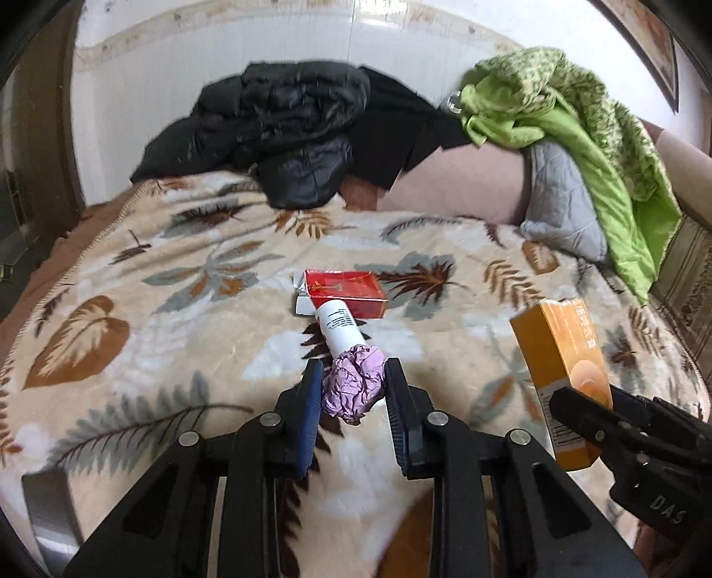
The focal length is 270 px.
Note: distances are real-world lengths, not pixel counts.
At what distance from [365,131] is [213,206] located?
32.4cm

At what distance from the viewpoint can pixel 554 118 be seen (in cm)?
45.5

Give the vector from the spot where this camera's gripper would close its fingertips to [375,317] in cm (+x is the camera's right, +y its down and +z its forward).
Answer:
(2.1, -1.4, 13.9)

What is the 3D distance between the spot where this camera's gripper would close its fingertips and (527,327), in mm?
102

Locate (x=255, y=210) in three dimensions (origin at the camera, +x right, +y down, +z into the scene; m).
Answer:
(-0.160, -0.138, 0.408)

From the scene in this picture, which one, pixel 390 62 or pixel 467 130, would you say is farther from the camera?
pixel 390 62

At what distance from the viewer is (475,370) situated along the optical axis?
0.235m

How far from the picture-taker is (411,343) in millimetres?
254

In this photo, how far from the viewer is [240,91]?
40.5 cm

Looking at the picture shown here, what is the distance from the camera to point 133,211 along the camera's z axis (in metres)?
0.361

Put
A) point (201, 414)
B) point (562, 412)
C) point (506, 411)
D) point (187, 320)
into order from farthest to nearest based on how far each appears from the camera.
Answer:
1. point (187, 320)
2. point (506, 411)
3. point (201, 414)
4. point (562, 412)

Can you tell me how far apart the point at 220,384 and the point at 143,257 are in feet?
0.794

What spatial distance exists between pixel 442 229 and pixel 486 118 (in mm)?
356

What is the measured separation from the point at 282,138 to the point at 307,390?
1.476 ft

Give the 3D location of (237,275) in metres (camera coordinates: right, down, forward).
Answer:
(-0.134, -0.024, 0.293)

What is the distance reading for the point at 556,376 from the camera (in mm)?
114

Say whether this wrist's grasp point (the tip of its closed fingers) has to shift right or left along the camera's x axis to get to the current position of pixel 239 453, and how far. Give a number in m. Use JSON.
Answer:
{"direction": "left", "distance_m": 0.029}

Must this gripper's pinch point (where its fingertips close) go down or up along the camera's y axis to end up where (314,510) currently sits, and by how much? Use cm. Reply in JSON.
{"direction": "down", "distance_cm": 9.9}

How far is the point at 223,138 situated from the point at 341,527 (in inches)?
22.21

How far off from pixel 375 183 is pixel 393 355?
391mm

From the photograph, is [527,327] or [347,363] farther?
[527,327]

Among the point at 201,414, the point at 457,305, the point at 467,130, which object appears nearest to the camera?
the point at 201,414

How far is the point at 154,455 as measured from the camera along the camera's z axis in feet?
0.426

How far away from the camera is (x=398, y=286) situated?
1.046ft

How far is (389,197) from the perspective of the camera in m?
0.535

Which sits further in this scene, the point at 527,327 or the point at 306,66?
the point at 306,66

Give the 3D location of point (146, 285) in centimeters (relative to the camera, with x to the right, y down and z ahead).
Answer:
(-24.5, -1.3, 25.4)
